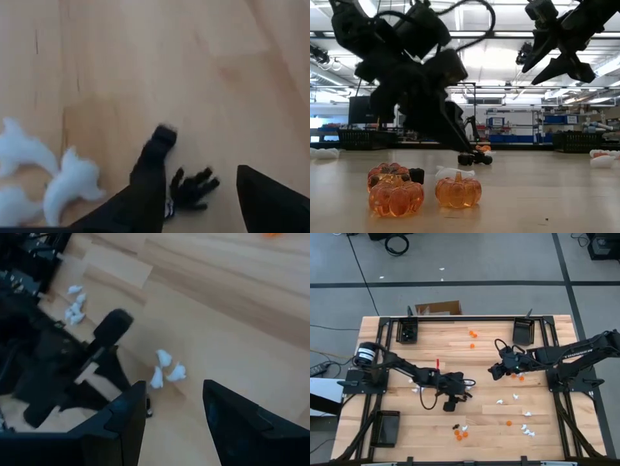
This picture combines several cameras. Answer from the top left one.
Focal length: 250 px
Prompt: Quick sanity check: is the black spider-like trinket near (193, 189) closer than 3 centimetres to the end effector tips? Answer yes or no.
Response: Yes

